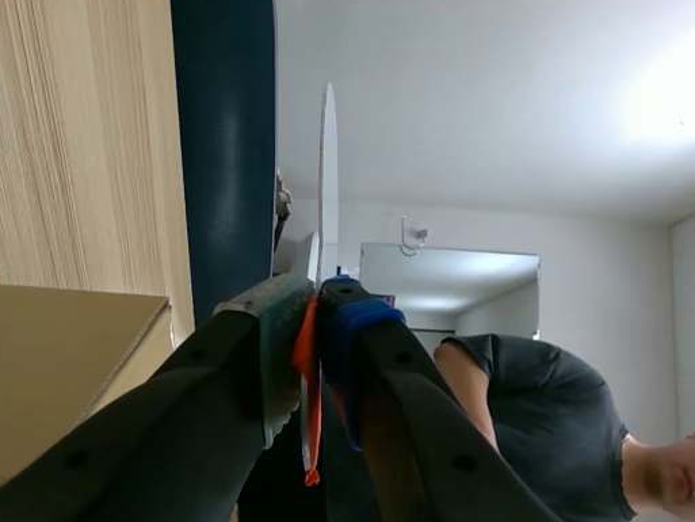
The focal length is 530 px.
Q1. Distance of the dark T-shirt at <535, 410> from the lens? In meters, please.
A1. 0.899 m

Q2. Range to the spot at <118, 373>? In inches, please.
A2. 6.8 in

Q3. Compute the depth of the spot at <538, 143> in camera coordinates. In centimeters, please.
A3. 190.4 cm

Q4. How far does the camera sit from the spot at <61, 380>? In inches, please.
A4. 6.5 in

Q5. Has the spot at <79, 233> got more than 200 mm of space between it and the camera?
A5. yep

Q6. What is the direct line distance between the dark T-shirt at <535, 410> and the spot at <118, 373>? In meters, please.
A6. 0.859 m

